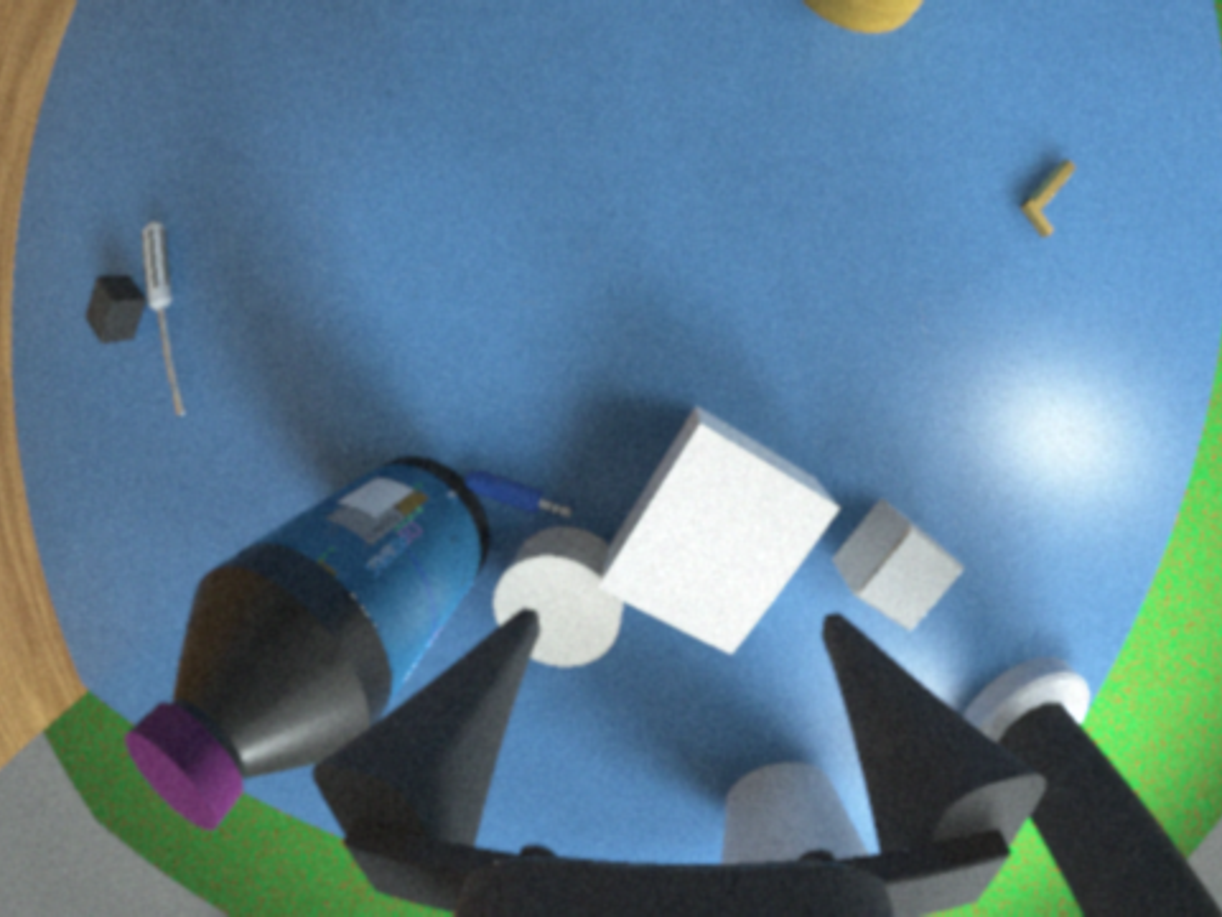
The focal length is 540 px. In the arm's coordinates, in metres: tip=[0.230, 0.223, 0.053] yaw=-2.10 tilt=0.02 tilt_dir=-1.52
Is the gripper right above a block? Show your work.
Block: at (716, 533)
Going straight down, the gripper lands at: (679, 538)
Error right in the image ~ 0.013 m
Error up in the image ~ 0.002 m
Image right, in the arm's axes = (cos(yaw), sin(yaw)) = (cos(-2.10), sin(-2.10)) = (-0.505, -0.863)
Image up, in the arm's axes = (-sin(yaw), cos(yaw)) = (0.863, -0.505)
Move = error right * image right + error up * image up = 0.013 * (-0.505, -0.863) + 0.002 * (0.863, -0.505) = (-0.005, -0.012) m
New position = tip + move = (0.230, 0.223) + (-0.005, -0.012) = (0.225, 0.211) m
Length of the move = sqrt((-0.005)**2 + (-0.012)**2) = 0.013 m
Lined up (within 0.02 m)? 0.013 < 0.02, so yes
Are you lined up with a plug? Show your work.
Plug: at (512, 492)
Going straight down, the gripper lands at: (679, 538)
Error right in the image ~ -0.068 m
Error up in the image ~ 0.007 m
Image right, in the arm's axes = (cos(yaw), sin(yaw)) = (cos(-2.10), sin(-2.10)) = (-0.505, -0.863)
Image up, in the arm's axes = (-sin(yaw), cos(yaw)) = (0.863, -0.505)
Move = error right * image right + error up * image up = -0.068 * (-0.505, -0.863) + 0.007 * (0.863, -0.505) = (0.040, 0.055) m
New position = tip + move = (0.230, 0.223) + (0.040, 0.055) = (0.270, 0.278) m
Length of the move = sqrt(0.040**2 + 0.055**2) = 0.068 m
Lined up (within 0.02 m)? 0.068 >= 0.02, so no
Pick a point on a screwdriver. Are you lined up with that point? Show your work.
Screwdriver: at (161, 296)
Going straight down, the gripper lands at: (679, 538)
Error right in the image ~ -0.274 m
Error up in the image ~ 0.106 m
Image right, in the arm's axes = (cos(yaw), sin(yaw)) = (cos(-2.10), sin(-2.10)) = (-0.505, -0.863)
Image up, in the arm's axes = (-sin(yaw), cos(yaw)) = (0.863, -0.505)
Move = error right * image right + error up * image up = -0.274 * (-0.505, -0.863) + 0.106 * (0.863, -0.505) = (0.230, 0.183) m
New position = tip + move = (0.230, 0.223) + (0.230, 0.183) = (0.460, 0.406) m
Length of the move = sqrt(0.230**2 + 0.183**2) = 0.294 m
Lined up (within 0.02 m)? 0.294 >= 0.02, so no
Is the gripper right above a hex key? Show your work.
Hex key: at (1045, 197)
Going straight down, the gripper lands at: (679, 538)
Error right in the image ~ 0.159 m
Error up in the image ~ 0.143 m
Image right, in the arm's axes = (cos(yaw), sin(yaw)) = (cos(-2.10), sin(-2.10)) = (-0.505, -0.863)
Image up, in the arm's axes = (-sin(yaw), cos(yaw)) = (0.863, -0.505)
Move = error right * image right + error up * image up = 0.159 * (-0.505, -0.863) + 0.143 * (0.863, -0.505) = (0.043, -0.209) m
New position = tip + move = (0.230, 0.223) + (0.043, -0.209) = (0.273, 0.014) m
Length of the move = sqrt(0.043**2 + (-0.209)**2) = 0.213 m
Lined up (within 0.02 m)? 0.213 >= 0.02, so no
